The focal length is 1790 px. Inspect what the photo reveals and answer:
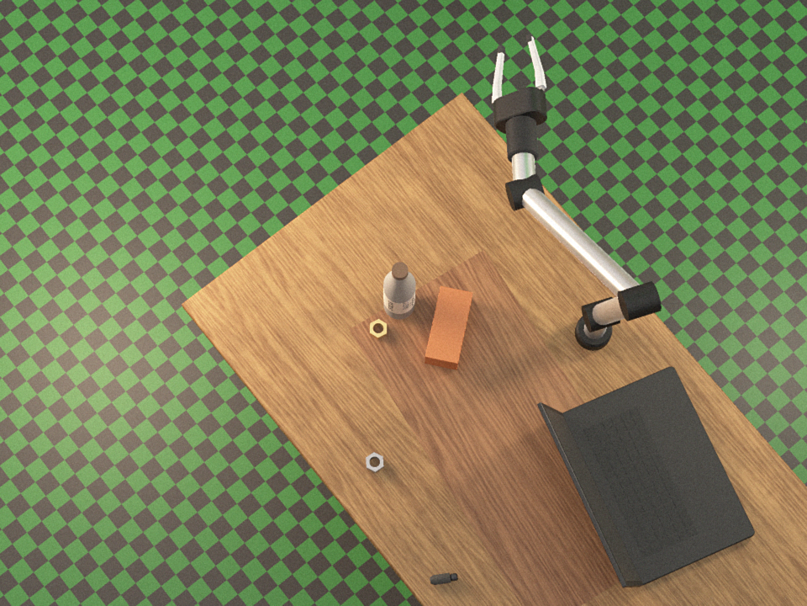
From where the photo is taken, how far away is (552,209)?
3111mm

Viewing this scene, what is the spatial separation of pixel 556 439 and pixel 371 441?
398mm

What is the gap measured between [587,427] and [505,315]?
0.268 metres

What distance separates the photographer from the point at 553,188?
4245 mm

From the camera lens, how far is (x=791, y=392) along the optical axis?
411.5 centimetres

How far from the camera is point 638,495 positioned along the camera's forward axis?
10.952 ft

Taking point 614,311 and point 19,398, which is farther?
point 19,398

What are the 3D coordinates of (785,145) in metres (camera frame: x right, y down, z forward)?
(0.915, -0.377, 4.279)

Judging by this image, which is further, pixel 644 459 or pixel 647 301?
pixel 644 459

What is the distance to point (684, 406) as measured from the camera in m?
3.386

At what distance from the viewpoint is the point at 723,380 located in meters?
4.121

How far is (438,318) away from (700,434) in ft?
1.775

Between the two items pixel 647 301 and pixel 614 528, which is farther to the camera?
pixel 614 528

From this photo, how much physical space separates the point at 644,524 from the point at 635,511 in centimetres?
2.9

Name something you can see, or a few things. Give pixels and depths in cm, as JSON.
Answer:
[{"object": "box", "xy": [448, 327], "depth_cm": 338.1}, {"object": "plug", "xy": [443, 578], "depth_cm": 328.8}]

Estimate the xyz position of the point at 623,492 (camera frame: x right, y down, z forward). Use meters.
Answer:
(0.411, 0.354, 3.340)

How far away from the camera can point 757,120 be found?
4.296 m

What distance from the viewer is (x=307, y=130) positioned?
4.279 metres
